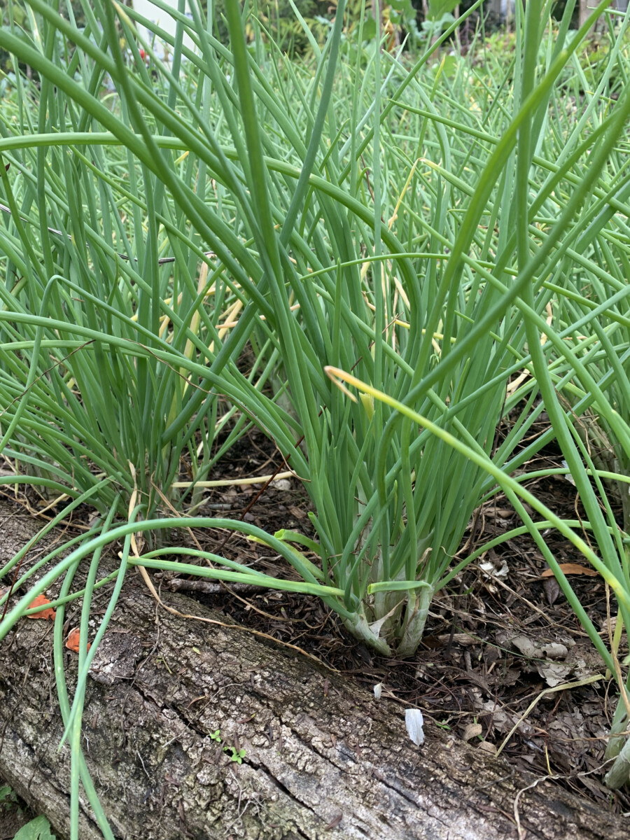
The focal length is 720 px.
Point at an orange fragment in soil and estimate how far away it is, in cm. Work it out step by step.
Pixel: (572, 570)
Endpoints: (542, 572), (598, 572)
Size in the image = 598 − 542 = 56 px
Real size ≈ 3.3 cm
Distance from the camera = focal length × real size ÷ size in the image = 720 × 3.3 ÷ 56 = 42.4 cm
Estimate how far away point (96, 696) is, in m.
0.348
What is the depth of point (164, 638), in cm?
36.6
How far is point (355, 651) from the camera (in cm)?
37.1
